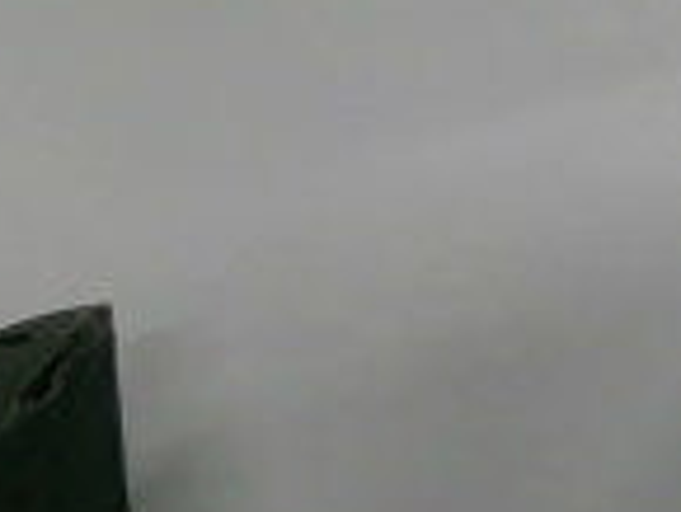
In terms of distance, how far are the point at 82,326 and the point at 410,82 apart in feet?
0.217

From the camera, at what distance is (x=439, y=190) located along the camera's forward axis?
13.0 centimetres

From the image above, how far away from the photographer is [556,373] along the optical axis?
0.115m

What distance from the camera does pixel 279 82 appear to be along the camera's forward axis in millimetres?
141

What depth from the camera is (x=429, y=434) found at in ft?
0.369

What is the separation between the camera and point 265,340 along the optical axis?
12.0cm

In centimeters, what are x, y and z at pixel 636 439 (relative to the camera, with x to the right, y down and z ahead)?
(3.3, 2.0, 11.0)

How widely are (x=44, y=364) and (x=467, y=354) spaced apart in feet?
0.169

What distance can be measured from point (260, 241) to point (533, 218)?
0.034 m

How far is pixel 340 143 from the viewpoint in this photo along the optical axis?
0.135 meters

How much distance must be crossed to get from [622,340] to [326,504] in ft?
0.128

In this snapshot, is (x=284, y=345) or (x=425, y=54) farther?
(x=425, y=54)

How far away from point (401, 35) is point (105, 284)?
0.054 m

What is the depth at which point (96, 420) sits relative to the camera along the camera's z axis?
8.9 cm

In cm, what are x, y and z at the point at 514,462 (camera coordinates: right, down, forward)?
(1.9, 2.3, 11.0)

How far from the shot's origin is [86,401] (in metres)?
0.087

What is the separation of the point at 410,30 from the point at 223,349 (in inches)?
2.14

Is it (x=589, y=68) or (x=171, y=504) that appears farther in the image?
(x=589, y=68)

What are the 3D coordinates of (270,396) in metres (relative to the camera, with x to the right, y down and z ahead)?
(-0.008, 0.016, 0.117)

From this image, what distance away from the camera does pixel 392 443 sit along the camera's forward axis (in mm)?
112
